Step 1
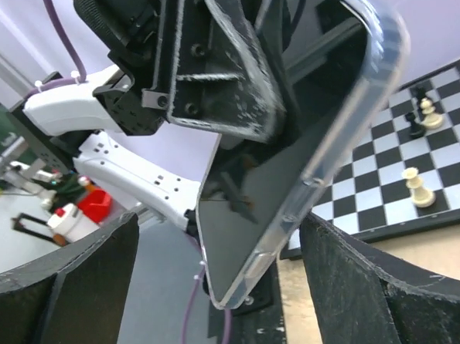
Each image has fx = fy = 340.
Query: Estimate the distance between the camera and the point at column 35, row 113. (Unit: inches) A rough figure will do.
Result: Roughly 17 inches.
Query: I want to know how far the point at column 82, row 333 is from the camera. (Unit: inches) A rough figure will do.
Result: Roughly 4 inches.
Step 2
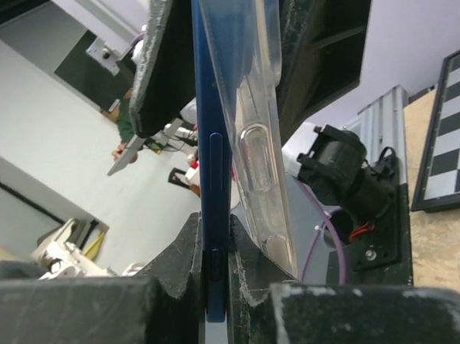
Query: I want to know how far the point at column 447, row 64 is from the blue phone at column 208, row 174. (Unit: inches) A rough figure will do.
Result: Roughly 24 inches.
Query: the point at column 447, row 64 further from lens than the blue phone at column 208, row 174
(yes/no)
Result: Yes.
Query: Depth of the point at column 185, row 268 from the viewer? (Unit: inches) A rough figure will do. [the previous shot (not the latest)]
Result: Roughly 26 inches.
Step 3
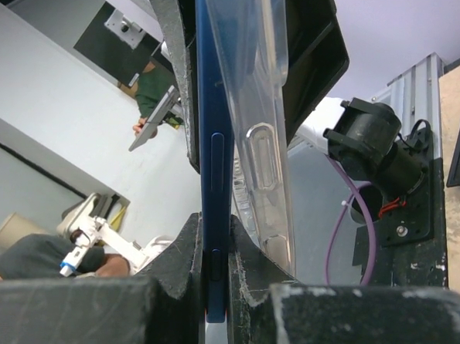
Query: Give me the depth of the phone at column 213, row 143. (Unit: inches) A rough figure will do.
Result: Roughly 3 inches.
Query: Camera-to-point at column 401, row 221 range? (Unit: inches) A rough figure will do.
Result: Roughly 18 inches.
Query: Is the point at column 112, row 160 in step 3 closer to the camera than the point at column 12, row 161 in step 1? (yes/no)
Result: No.
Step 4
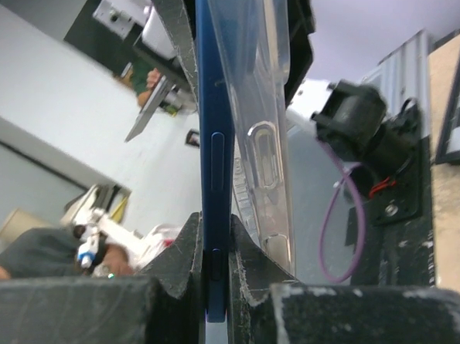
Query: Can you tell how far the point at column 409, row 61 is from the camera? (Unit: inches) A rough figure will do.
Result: Roughly 24 inches.
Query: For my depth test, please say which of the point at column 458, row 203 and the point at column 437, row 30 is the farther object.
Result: The point at column 437, row 30.
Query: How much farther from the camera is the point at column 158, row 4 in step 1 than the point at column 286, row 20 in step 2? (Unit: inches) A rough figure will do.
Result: 5 inches.
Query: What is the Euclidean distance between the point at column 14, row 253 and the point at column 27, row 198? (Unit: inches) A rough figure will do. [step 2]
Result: Roughly 18 inches.
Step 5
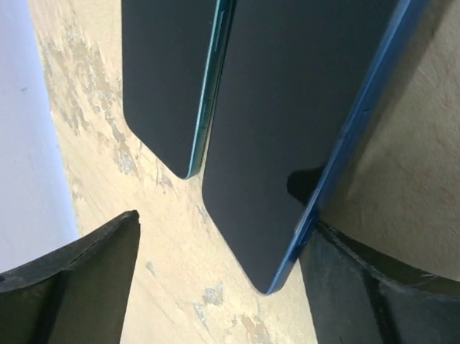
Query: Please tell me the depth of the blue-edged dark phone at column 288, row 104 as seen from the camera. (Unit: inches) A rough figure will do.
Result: Roughly 5 inches.
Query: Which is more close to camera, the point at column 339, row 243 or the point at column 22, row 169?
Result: The point at column 339, row 243.
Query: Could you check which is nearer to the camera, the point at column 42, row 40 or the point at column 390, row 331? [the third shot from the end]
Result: The point at column 390, row 331.
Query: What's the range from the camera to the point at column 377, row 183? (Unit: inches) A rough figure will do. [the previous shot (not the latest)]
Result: Roughly 19 inches.
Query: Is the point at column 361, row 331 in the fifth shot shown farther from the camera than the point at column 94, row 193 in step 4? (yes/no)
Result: No.
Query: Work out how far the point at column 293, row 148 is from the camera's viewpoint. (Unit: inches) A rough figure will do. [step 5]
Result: Roughly 5 inches.
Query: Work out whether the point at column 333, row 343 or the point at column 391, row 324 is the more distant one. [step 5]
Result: The point at column 333, row 343.
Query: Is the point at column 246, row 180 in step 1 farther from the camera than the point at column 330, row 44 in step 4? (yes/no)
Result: No.
